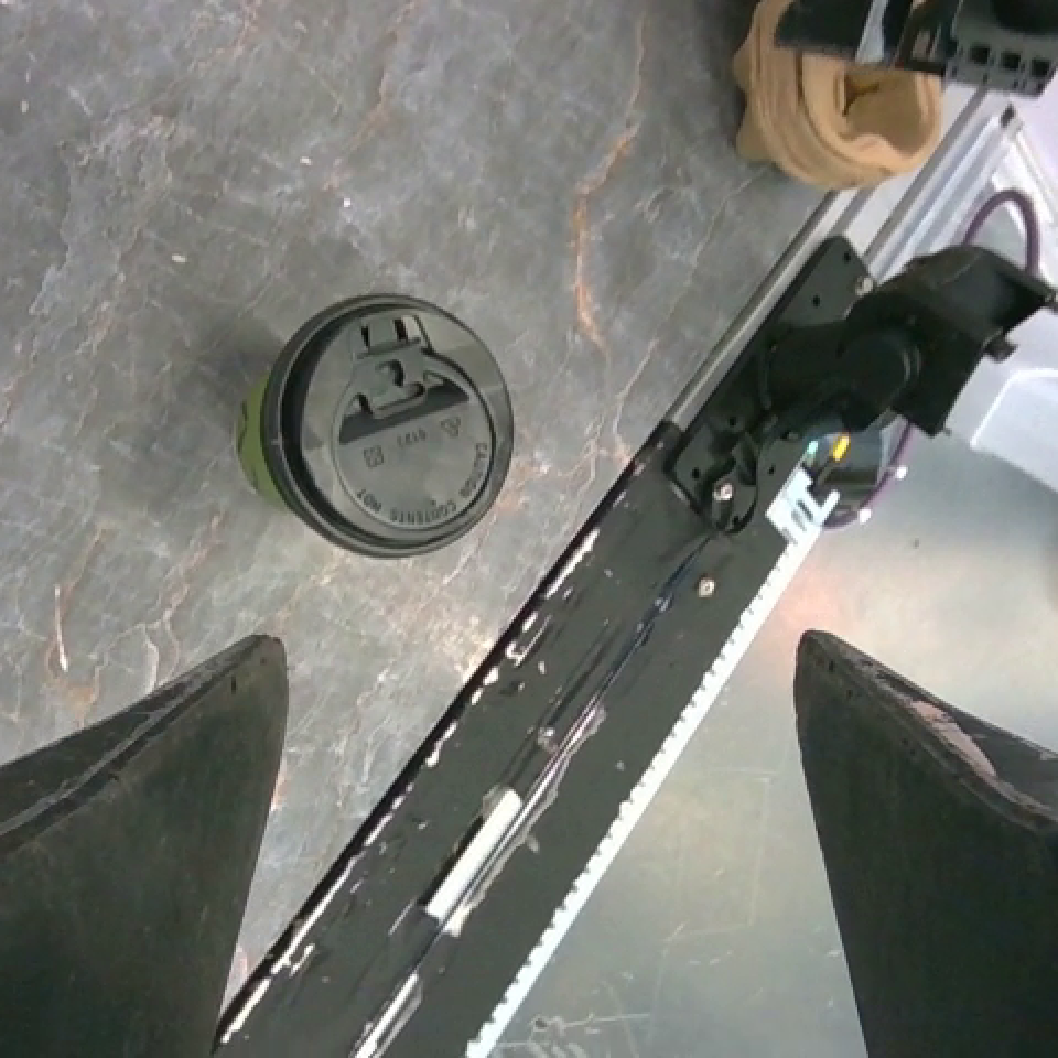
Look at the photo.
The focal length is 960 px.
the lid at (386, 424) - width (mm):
84
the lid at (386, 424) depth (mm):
318
